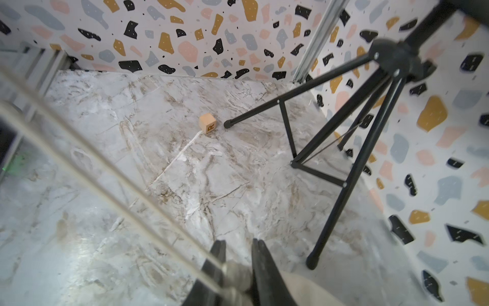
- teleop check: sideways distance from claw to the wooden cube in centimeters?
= 7.8 left
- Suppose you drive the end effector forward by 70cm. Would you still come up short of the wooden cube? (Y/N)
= N
